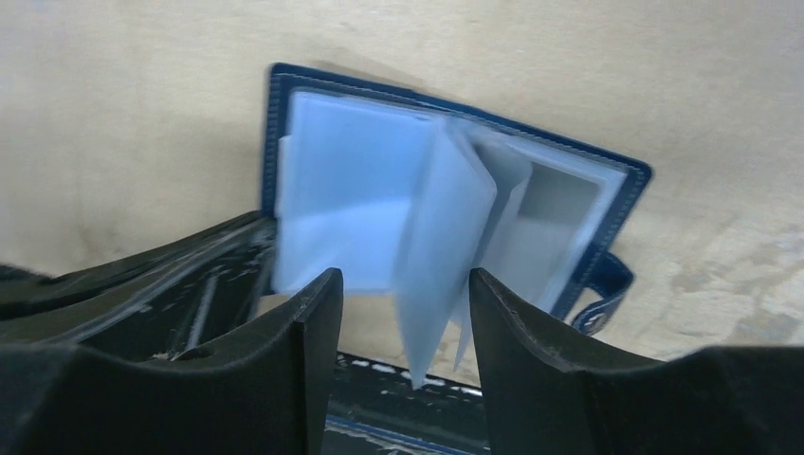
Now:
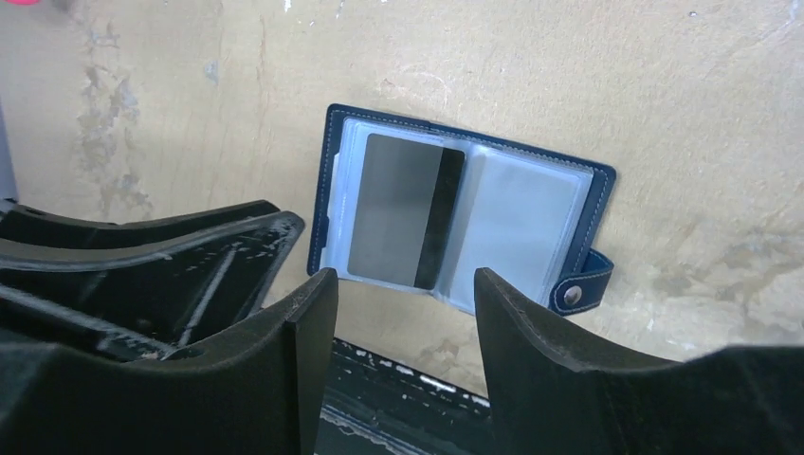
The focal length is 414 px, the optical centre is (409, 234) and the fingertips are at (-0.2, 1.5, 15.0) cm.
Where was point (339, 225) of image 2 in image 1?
[293, 224]
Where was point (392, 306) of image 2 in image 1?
[366, 306]
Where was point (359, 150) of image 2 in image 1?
[318, 133]
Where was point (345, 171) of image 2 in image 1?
[299, 159]
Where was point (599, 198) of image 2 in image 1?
[628, 200]
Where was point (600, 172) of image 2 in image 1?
[635, 170]
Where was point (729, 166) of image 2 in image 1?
[786, 161]
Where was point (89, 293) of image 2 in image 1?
out of view
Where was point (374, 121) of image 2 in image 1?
[337, 92]
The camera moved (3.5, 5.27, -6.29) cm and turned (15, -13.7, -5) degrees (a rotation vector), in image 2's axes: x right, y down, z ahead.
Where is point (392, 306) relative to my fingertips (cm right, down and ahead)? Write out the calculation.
In image 1: (366, 306)
Lens distortion: small
Without the rotation = (366, 306) rotated by (-15, 13.7, 5) degrees = (455, 427)
Parallax in y = 427 - 306 = 121 px
Pixels from centre = 427 - 234 = 193 px
Depth = (focal length × move down - pixels from centre × move ahead) / parallax = (414 × 5.27 - 193 × (-6.29)) / 121 = (2181.78 - (-1213.97)) / 121 = 3395.75 / 121 = 28.1 cm
Right of the camera = (x - centre x) × depth / focal length = (392 - 409) × 28.1 / 414 = -1.2 cm
Down from the camera = (y - centre y) × depth / focal length = (306 - 234) × 28.1 / 414 = 4.9 cm
Offset = (right, down, depth) - fingertips = (-1.2, 4.9, 28.1) - (-0.2, 1.5, 15.0) = (-1.0, 3.4, 13.1) cm
Would the fingertips close on that exact spot? no
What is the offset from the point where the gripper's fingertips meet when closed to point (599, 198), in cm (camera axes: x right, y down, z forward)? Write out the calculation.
In image 1: (628, 200)
Lens distortion: small
Without the rotation = (628, 200) rotated by (-15, 13.7, 5) degrees = (781, 342)
Parallax in x = 781 - 599 = 182 px
Pixels from centre = 781 - 409 = 372 px
Depth = (focal length × move right - pixels from centre × move ahead) / parallax = (414 × 3.5 - 372 × (-6.29)) / 182 = (1449 - (-2339.88)) / 182 = 3788.88 / 182 = 20.8 cm
Right of the camera = (x - centre x) × depth / focal length = (599 - 409) × 20.8 / 414 = 9.5 cm
Down from the camera = (y - centre y) × depth / focal length = (198 - 234) × 20.8 / 414 = -1.8 cm
Offset = (right, down, depth) - fingertips = (9.5, -1.8, 20.8) - (-0.2, 1.5, 15.0) = (9.7, -3.3, 5.8) cm
Would the fingertips close on that exact spot? no
